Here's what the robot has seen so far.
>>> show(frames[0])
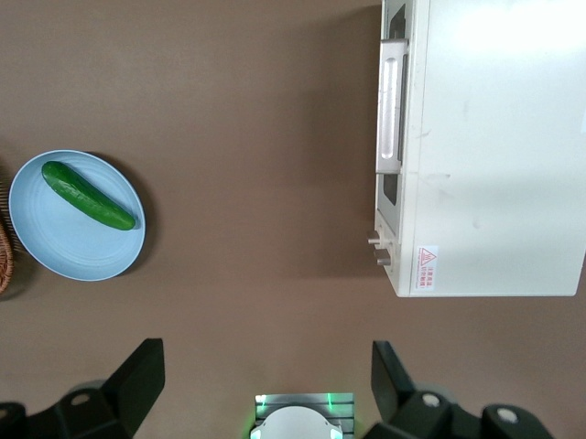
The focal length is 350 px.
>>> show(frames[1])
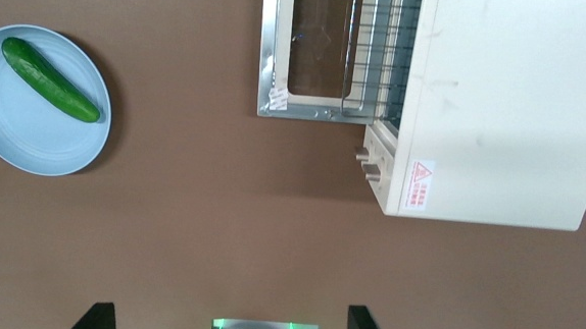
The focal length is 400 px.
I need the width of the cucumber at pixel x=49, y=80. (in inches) 1.7
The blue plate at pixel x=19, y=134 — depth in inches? 24.4
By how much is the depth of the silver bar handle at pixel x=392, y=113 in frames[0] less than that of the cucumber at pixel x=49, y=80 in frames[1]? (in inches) 7.7
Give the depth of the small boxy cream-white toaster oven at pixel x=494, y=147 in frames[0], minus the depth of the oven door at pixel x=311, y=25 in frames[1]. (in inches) -7.7
